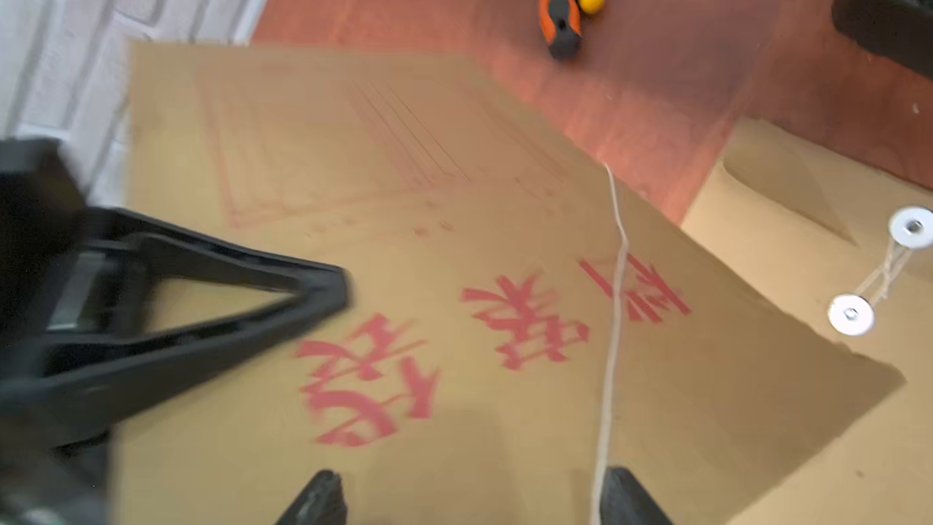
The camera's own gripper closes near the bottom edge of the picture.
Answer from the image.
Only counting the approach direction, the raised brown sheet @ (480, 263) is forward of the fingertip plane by 9.6 centimetres.
